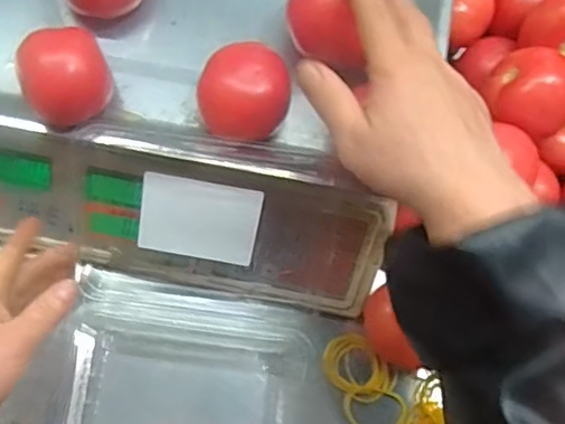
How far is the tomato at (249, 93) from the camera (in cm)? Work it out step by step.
Edge pixels: (243, 42), (243, 142)
True span ~ 6.4 cm
Span in the image = 142 - 42 = 100 px
Focal length ~ 640 px
Distance = focal length * true span / span in the image = 640 * 6.4 / 100 = 41.0 cm
